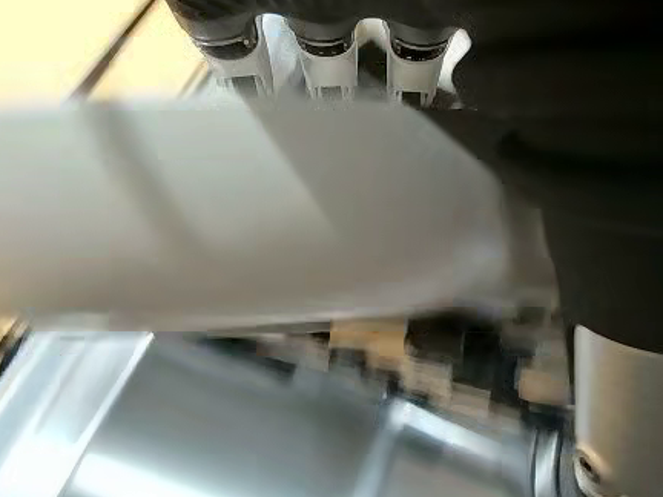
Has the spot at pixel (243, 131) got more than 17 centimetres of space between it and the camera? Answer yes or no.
no
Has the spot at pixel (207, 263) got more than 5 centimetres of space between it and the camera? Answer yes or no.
yes
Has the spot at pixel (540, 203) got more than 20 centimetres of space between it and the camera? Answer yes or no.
no
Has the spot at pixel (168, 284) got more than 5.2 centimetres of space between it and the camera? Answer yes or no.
yes
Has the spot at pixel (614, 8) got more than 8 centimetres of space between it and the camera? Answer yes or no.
no
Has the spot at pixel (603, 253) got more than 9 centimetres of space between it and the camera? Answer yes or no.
no
